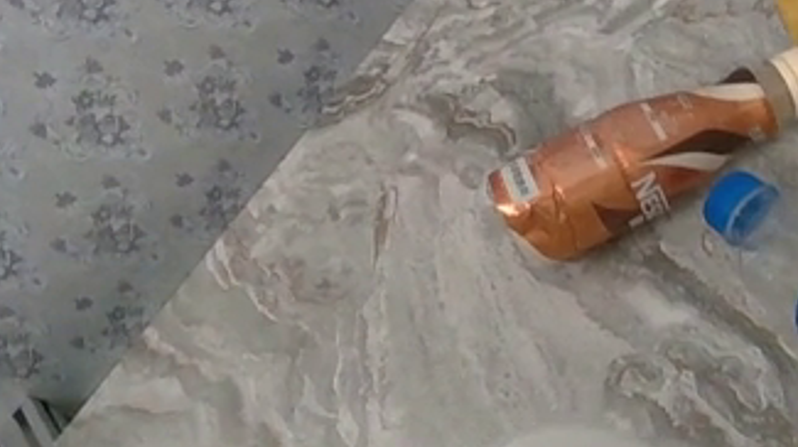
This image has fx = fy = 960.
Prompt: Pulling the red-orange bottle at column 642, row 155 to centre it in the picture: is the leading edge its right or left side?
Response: left

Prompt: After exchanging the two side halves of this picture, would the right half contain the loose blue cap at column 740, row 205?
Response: no

